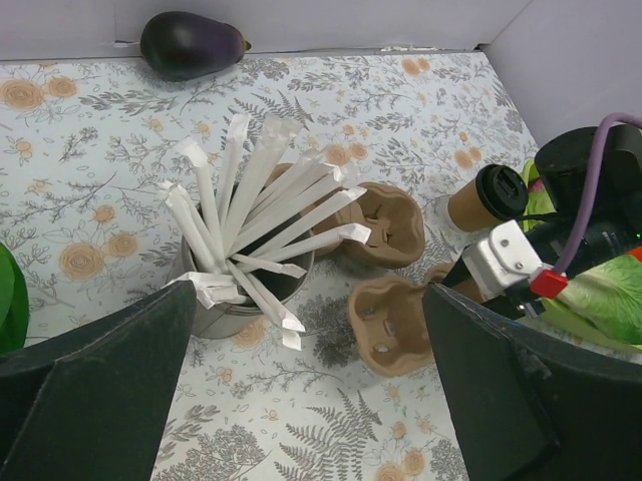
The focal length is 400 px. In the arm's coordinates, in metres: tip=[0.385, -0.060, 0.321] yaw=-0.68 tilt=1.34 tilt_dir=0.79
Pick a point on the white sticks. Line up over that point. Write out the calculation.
White sticks: at (262, 195)
Going straight down, the gripper lands at: (191, 376)
Gap right in the picture ≈ 0.018 m
Gap up in the picture ≈ 0.130 m
Picture right, in the arm's axes = (cos(yaw), sin(yaw)) = (cos(-0.68), sin(-0.68)) = (0.778, -0.629)
Picture up, in the arm's axes = (-sin(yaw), cos(yaw)) = (0.629, 0.778)
Move = gap right * picture right + gap up * picture up = 0.018 * (0.778, -0.629) + 0.130 * (0.629, 0.778) = (0.096, 0.090) m
Goal = tip + move = (0.385, -0.060) + (0.096, 0.090) = (0.481, 0.030) m
Length of the move = sqrt(0.096^2 + 0.090^2) = 0.132 m
Lined up before moving (within 0.02 m)? 0.132 >= 0.02, so no
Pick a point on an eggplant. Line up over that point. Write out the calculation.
Eggplant: at (192, 42)
Going straight down, the gripper lands at: (191, 376)
Gap right in the picture ≈ -0.061 m
Gap up in the picture ≈ 0.367 m
Picture right, in the arm's axes = (cos(yaw), sin(yaw)) = (cos(-0.68), sin(-0.68)) = (0.778, -0.629)
Picture up, in the arm's axes = (-sin(yaw), cos(yaw)) = (0.629, 0.778)
Move = gap right * picture right + gap up * picture up = -0.061 * (0.778, -0.629) + 0.367 * (0.629, 0.778) = (0.183, 0.324) m
Goal = tip + move = (0.385, -0.060) + (0.183, 0.324) = (0.568, 0.264) m
Length of the move = sqrt(0.183^2 + 0.324^2) = 0.372 m
Lined up before moving (within 0.02 m)? 0.372 >= 0.02, so no
